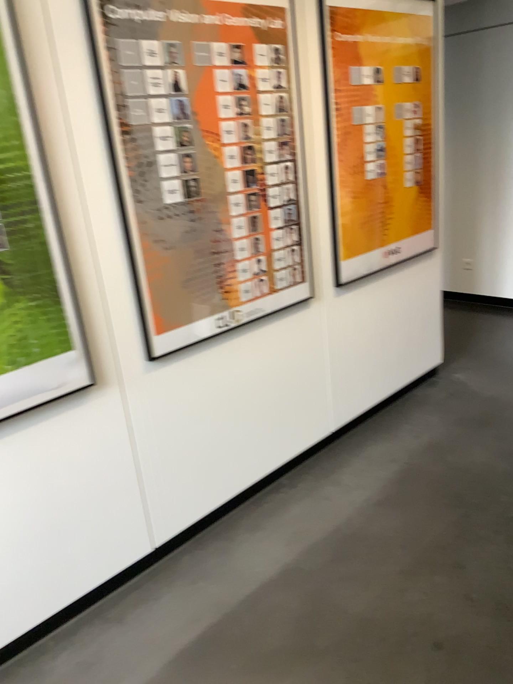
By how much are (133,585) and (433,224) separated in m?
2.51

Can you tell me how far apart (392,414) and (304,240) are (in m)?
1.23

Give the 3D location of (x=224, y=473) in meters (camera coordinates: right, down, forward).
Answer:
(-0.14, 0.61, 2.51)

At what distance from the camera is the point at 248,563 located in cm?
225

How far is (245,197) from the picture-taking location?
2.28 meters

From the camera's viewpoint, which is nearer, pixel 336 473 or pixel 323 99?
pixel 323 99

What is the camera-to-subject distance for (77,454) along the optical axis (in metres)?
1.96

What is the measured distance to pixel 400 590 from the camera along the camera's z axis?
80.0 inches

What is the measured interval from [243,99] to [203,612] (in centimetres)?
190

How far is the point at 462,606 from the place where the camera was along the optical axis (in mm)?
1940

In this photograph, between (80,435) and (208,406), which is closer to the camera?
(80,435)

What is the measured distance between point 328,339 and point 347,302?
0.74 ft

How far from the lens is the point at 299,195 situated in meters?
2.51

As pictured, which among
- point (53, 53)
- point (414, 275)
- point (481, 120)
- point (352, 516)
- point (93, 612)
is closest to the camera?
point (53, 53)

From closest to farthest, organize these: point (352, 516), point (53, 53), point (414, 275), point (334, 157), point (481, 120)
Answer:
point (53, 53)
point (352, 516)
point (334, 157)
point (414, 275)
point (481, 120)

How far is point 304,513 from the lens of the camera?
2.51m

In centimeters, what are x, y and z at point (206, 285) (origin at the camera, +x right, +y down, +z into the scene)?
(-19, -19, 221)

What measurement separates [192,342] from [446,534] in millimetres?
1268

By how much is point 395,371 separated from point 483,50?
273 cm

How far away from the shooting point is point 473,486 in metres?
2.55

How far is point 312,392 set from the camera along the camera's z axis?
112 inches

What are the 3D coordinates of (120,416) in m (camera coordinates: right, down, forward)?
(-0.49, 0.30, 2.06)

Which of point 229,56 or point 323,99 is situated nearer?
point 229,56
